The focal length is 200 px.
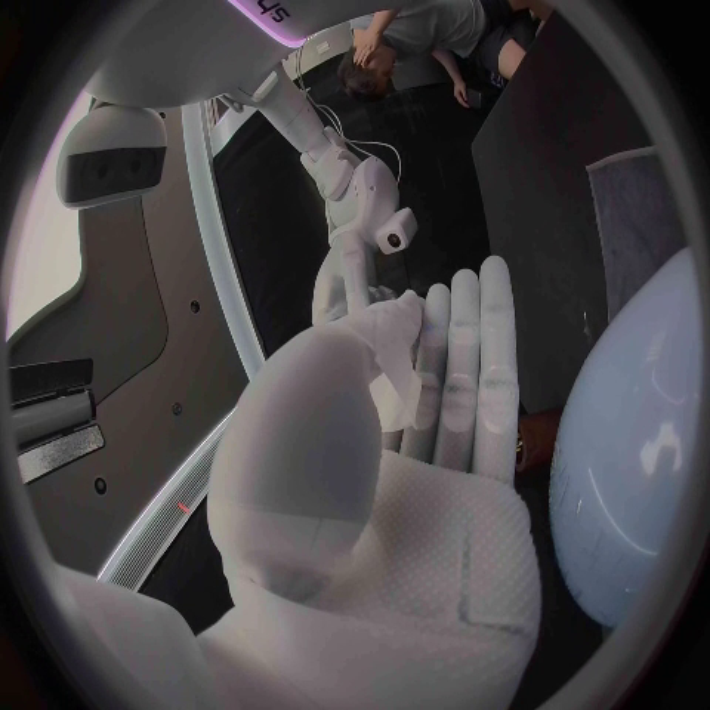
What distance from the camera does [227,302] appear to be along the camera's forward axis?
141.8 cm

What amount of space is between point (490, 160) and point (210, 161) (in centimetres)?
202.5

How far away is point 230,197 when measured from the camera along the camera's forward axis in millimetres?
1225

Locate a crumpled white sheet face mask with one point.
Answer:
(388, 342)

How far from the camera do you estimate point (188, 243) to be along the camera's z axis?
111.8cm

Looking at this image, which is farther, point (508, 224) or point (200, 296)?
point (200, 296)

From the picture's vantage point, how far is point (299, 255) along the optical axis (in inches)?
47.72

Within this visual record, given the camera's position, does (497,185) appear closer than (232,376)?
Yes

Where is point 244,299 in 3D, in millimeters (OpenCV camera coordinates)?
(-952, -384, 1506)

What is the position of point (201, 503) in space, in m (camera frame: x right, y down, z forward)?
(-1.202, 0.907, 1.106)

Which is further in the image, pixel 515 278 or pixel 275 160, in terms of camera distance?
pixel 275 160

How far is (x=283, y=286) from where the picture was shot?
1344mm

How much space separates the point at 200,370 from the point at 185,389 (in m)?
0.164

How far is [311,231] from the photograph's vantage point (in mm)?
1129

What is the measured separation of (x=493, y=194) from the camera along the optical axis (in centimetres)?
38.8

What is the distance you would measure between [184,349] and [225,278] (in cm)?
57.1

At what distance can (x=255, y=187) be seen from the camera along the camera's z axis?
112.7 centimetres

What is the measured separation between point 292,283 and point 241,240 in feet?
1.870
